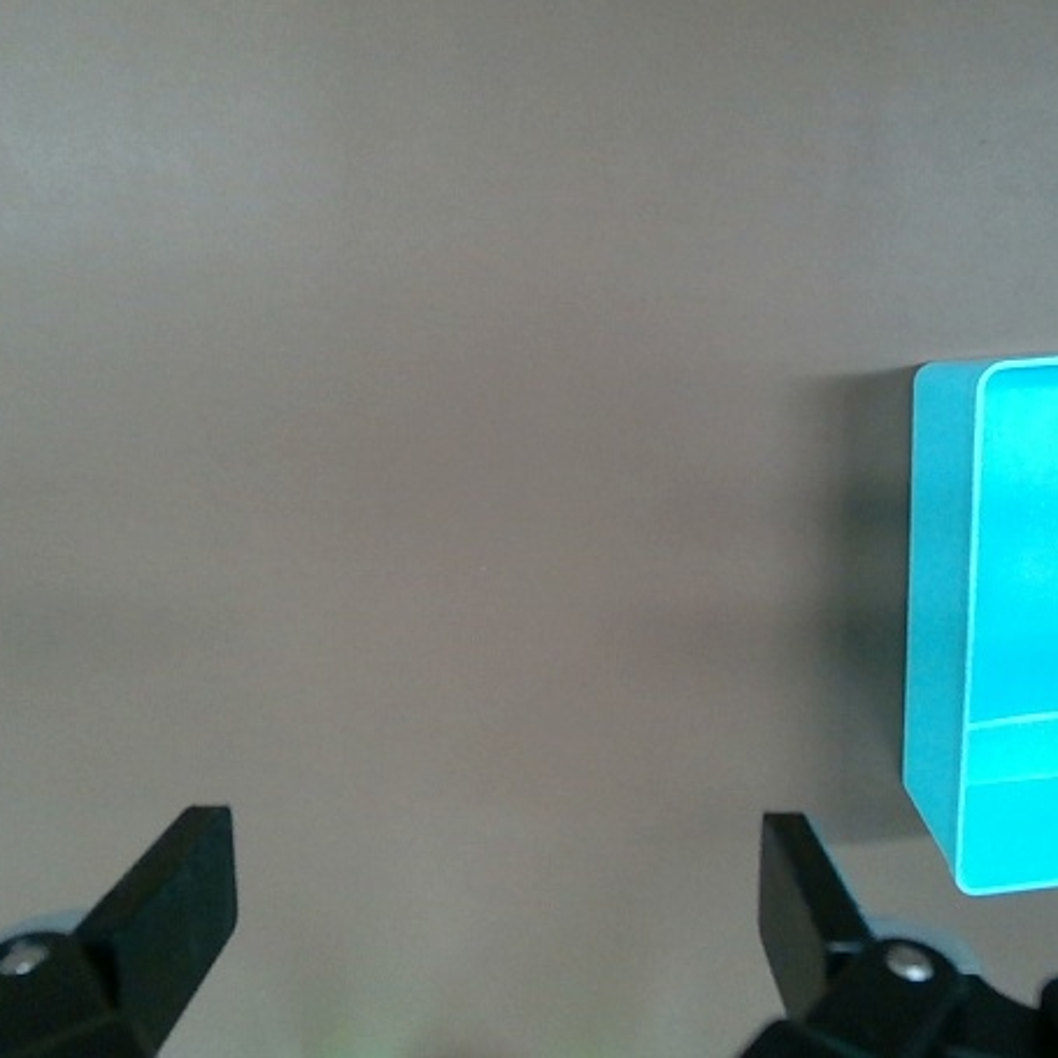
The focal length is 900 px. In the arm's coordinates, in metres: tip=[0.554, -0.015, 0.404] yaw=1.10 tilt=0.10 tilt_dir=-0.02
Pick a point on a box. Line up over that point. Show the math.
Box: at (942, 615)
Where the gripper would land: (512, 463)
Gap right in the picture ≈ 0.256 m
Gap up in the picture ≈ -0.085 m
Picture right, in the arm's axes = (cos(yaw), sin(yaw)) = (cos(1.10), sin(1.10)) = (0.454, 0.891)
Picture up, in the arm's axes = (-sin(yaw), cos(yaw)) = (-0.891, 0.454)
Move = gap right · picture right + gap up · picture up = 0.256 · (0.454, 0.891) + (-0.085) · (-0.891, 0.454) = (0.192, 0.190) m
Goal = tip + move = (0.554, -0.015) + (0.192, 0.190) = (0.746, 0.175) m
Length of the move = √(0.192² + 0.190²) = 0.270 m
Lined up already (within 0.02 m)? 0.270 ≥ 0.02, so no
